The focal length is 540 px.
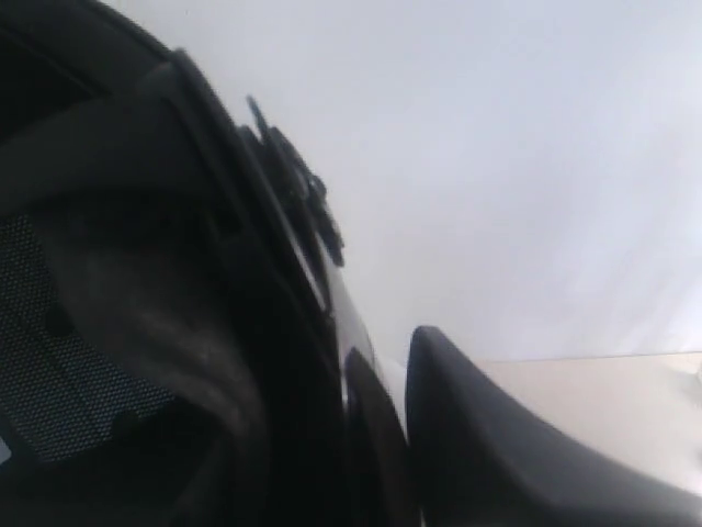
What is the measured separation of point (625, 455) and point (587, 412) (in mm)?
110

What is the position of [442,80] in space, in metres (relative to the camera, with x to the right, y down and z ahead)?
(0.127, -0.213, 0.731)

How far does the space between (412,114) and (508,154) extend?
0.21 metres

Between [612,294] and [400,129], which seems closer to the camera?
[400,129]

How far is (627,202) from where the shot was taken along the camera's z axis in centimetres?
108.8

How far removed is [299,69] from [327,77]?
0.123ft

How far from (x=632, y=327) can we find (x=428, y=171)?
886 mm

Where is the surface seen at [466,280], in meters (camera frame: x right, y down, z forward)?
(0.213, 0.075, 0.973)

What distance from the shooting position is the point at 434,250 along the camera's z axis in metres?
0.90

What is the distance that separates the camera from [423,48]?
693 mm

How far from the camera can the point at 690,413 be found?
4.156 ft

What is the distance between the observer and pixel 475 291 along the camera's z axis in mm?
1001

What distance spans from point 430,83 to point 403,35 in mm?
82

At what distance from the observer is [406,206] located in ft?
2.68

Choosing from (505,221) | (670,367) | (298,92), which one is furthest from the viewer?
(670,367)

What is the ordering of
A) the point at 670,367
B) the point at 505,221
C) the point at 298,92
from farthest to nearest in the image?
the point at 670,367, the point at 505,221, the point at 298,92

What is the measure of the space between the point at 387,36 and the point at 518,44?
0.22 metres

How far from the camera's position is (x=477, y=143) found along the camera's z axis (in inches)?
32.24

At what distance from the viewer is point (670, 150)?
1065mm

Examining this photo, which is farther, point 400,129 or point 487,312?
point 487,312

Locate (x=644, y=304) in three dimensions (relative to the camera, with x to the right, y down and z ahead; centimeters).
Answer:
(72.9, 16.2, 134.3)

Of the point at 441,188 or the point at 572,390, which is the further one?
the point at 572,390

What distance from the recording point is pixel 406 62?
0.69 metres
